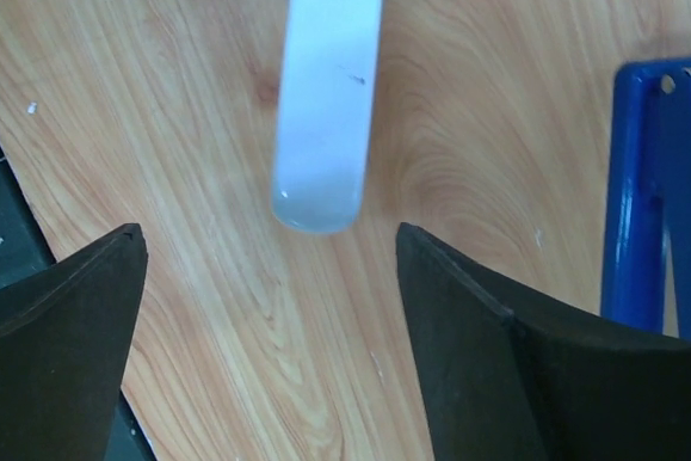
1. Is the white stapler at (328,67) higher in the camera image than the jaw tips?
Yes.
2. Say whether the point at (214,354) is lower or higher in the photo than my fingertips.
In the photo, the point at (214,354) appears lower than the fingertips.
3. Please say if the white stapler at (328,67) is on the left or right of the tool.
Right, that's it.
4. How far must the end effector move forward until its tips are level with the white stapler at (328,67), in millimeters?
Around 38 mm forward.
